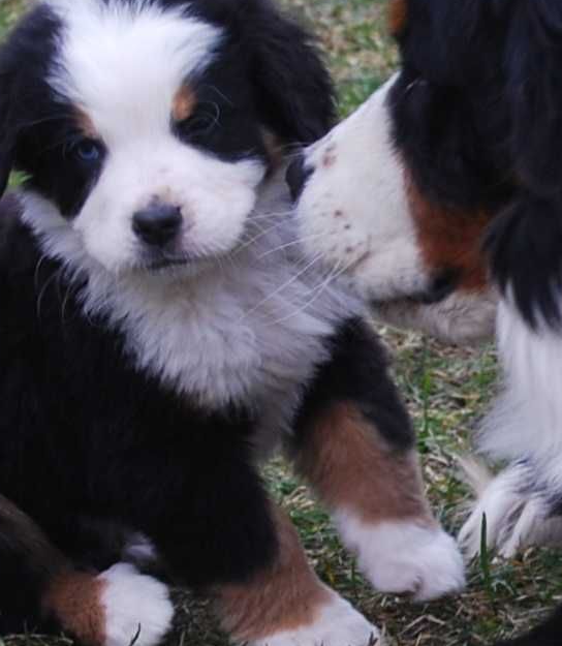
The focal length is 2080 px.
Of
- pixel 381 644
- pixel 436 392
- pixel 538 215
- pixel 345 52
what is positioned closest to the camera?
pixel 538 215

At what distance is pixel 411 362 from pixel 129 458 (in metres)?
1.17

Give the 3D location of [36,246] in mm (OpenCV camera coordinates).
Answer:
(-410, -128, 3512)

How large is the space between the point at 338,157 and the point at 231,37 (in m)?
0.52

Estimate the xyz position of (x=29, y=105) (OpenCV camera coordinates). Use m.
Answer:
(-0.40, -0.35, 3.38)

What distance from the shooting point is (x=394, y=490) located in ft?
11.6

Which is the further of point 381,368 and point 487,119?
point 381,368

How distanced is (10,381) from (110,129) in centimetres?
48

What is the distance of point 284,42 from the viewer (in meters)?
3.49

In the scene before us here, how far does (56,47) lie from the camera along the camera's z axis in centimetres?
339

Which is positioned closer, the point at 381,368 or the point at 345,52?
the point at 381,368

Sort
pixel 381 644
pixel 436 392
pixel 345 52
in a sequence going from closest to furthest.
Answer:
pixel 381 644 → pixel 436 392 → pixel 345 52

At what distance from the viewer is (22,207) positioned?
11.7 feet

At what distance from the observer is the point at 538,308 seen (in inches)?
104

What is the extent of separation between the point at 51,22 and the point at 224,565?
3.06ft

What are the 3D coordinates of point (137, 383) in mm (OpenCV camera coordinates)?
(-234, 100, 3410)

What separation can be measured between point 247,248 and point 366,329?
291 millimetres

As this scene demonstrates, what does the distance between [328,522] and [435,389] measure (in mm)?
509

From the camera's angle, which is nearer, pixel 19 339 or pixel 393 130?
pixel 393 130

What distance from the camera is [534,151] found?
2.53 metres

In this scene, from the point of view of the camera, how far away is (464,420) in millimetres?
4258

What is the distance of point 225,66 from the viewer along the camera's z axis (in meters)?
3.39

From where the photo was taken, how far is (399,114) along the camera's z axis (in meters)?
2.87
